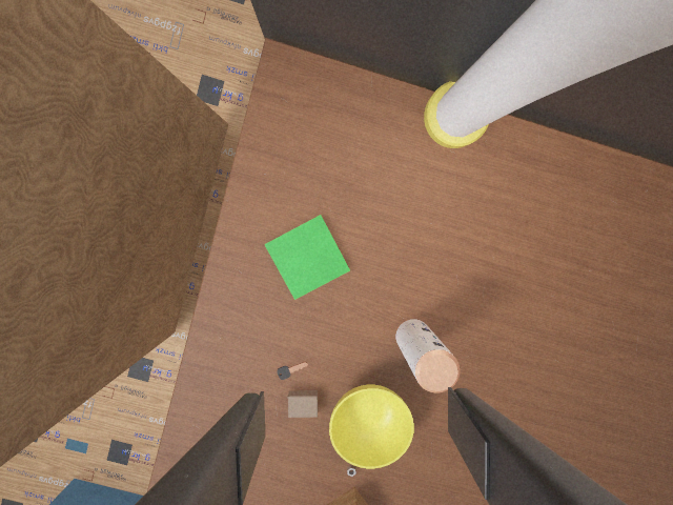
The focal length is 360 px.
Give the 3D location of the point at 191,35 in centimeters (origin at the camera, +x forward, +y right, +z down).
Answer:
(136.7, -54.2, -81.4)

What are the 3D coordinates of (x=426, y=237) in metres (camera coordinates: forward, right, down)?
(0.544, 0.134, -0.023)

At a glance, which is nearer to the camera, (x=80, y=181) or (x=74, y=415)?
(x=80, y=181)

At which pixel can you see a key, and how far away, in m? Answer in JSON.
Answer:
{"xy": [289, 370], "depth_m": 0.558}

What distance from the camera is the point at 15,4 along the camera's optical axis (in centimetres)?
47.4

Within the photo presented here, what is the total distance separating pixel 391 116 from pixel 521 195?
0.224m

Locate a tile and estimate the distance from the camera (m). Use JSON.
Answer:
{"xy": [307, 257], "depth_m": 0.535}

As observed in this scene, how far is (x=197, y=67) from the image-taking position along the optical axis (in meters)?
1.379

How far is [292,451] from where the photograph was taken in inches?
22.65

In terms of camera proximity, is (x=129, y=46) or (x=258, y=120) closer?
(x=258, y=120)

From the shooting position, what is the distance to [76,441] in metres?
1.524

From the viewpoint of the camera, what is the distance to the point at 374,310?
0.554 meters

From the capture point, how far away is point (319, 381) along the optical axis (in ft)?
1.851

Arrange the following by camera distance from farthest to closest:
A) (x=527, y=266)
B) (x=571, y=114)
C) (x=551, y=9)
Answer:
(x=527, y=266), (x=571, y=114), (x=551, y=9)

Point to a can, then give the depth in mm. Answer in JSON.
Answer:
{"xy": [427, 357], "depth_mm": 425}

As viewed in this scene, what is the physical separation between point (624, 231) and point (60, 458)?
6.801 feet

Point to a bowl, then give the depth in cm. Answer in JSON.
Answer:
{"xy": [371, 426], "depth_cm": 56.9}

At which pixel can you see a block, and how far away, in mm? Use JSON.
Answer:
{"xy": [303, 404], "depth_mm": 547}

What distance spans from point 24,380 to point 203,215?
82.5 cm

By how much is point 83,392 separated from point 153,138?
0.661 meters

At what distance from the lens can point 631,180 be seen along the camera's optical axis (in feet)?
1.776

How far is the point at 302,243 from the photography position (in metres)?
0.533

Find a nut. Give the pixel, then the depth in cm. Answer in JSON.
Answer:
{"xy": [351, 468], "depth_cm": 57.3}
